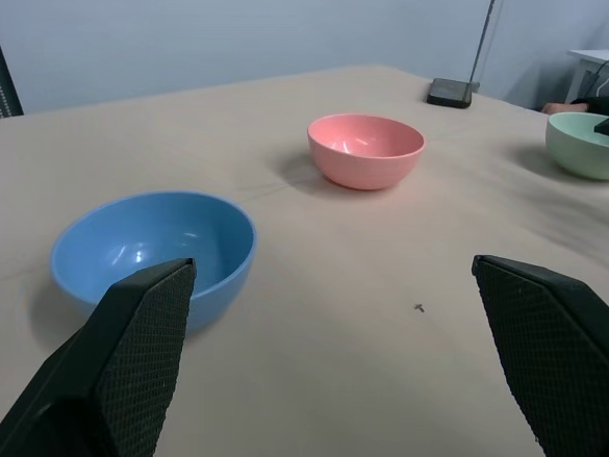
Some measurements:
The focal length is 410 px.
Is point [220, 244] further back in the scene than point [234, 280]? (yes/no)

Yes.

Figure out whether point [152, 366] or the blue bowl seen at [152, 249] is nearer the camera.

Point [152, 366].

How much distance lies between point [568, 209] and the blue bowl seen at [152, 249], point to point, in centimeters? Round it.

About 43 centimeters.

